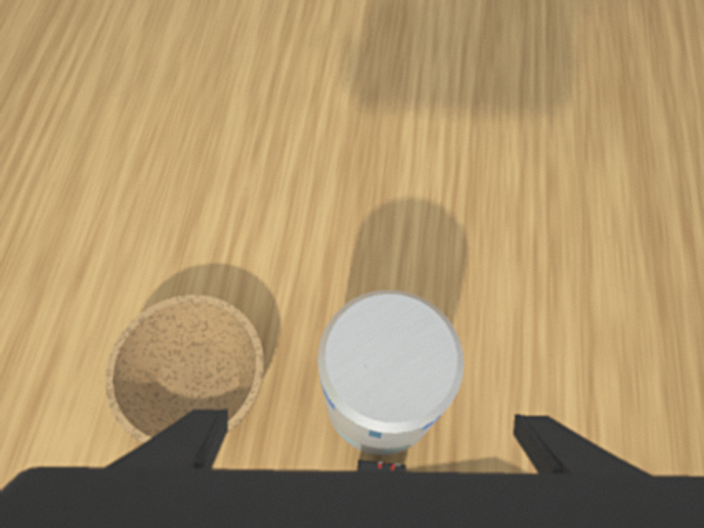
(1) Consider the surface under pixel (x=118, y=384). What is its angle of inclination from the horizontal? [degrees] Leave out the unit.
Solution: 74
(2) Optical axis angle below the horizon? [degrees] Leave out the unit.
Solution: 66
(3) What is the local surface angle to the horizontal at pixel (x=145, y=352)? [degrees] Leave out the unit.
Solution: 62
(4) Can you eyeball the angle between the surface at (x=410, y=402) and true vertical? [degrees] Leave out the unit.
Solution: 90
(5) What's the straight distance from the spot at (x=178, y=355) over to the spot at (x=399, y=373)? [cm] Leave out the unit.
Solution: 18.3
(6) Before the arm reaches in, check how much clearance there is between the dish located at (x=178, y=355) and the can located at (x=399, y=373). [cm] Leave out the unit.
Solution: 3.8
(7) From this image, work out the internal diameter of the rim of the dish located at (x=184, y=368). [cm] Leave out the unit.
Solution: 8.9
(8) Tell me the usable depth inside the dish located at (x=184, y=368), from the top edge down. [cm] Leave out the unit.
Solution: 3.5
